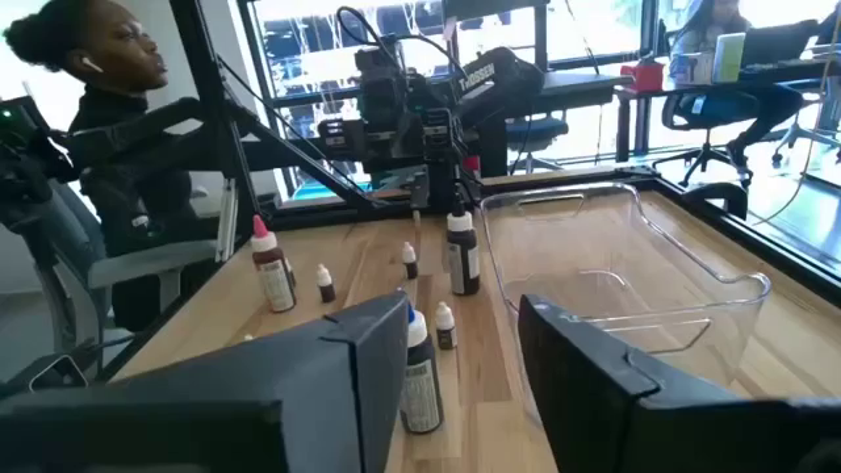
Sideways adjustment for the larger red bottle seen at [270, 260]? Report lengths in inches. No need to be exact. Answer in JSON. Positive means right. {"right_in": -8}
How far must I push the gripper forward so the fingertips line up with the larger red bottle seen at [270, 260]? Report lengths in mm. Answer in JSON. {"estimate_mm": 355}
